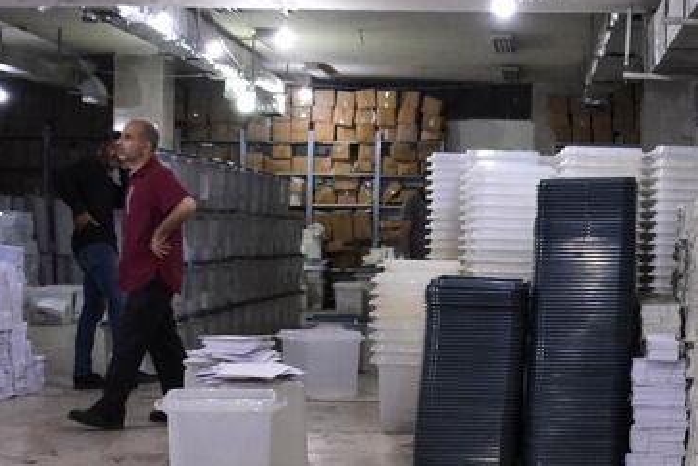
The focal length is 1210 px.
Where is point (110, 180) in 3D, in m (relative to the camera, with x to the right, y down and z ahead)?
(-1.55, -0.34, 8.15)

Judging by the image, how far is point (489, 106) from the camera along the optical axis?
16.5 m

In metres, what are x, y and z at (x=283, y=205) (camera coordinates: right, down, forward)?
(-0.64, -0.27, 12.12)

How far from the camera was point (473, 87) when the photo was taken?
648 inches

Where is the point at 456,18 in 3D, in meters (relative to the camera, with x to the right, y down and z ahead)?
(1.02, -2.01, 11.38)

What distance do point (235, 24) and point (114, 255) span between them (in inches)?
179

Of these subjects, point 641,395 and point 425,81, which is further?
point 425,81

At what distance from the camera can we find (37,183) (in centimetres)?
1695

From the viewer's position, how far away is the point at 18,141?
1696 centimetres

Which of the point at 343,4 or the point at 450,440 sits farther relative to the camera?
the point at 343,4

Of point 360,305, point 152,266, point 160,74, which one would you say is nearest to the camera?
point 152,266

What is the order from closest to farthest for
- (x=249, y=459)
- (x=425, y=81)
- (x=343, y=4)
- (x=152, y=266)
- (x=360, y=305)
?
(x=249, y=459), (x=152, y=266), (x=343, y=4), (x=360, y=305), (x=425, y=81)

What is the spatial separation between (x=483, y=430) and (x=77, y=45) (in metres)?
9.41

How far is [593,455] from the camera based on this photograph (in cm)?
541

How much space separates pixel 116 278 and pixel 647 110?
480 cm

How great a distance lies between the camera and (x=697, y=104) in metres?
8.62

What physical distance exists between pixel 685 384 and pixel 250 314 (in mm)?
5903

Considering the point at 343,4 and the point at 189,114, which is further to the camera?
the point at 189,114

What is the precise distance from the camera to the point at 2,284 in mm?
7901

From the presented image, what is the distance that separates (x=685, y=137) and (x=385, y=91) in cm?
597

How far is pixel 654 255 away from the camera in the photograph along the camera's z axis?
590cm

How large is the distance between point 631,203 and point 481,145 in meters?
7.08

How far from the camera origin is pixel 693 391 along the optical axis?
5.11 meters
